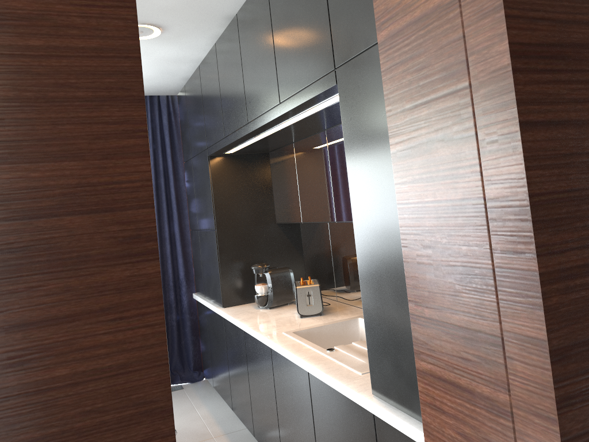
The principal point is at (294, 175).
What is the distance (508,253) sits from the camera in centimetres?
97

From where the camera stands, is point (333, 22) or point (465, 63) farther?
point (333, 22)

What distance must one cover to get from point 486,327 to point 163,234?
382cm

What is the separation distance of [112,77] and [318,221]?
2.59 m

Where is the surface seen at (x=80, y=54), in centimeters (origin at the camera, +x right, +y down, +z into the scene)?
(-27, -15, 65)

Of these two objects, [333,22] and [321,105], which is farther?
[321,105]

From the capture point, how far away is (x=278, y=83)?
7.71 feet

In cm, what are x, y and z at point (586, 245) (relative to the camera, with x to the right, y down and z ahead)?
(55, 13, 96)

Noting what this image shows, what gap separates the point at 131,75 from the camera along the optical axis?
67 centimetres

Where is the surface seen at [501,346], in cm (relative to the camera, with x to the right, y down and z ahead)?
(41, 34, 101)

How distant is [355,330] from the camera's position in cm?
290

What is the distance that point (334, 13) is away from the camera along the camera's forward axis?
182 cm

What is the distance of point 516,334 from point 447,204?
0.97 ft

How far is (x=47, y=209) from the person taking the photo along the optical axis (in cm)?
62

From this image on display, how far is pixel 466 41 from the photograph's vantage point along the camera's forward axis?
40.7 inches

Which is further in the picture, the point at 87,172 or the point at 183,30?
the point at 183,30

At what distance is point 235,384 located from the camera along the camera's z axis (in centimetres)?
349

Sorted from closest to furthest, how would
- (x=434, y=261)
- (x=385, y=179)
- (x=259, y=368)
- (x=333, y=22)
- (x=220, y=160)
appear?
(x=434, y=261), (x=385, y=179), (x=333, y=22), (x=259, y=368), (x=220, y=160)

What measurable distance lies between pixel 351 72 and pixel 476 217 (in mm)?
842

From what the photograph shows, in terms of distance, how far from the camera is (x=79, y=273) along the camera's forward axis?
0.62 meters

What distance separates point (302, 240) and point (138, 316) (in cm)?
332

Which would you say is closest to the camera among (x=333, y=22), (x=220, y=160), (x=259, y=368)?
(x=333, y=22)

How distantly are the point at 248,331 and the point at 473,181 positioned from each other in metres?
2.25
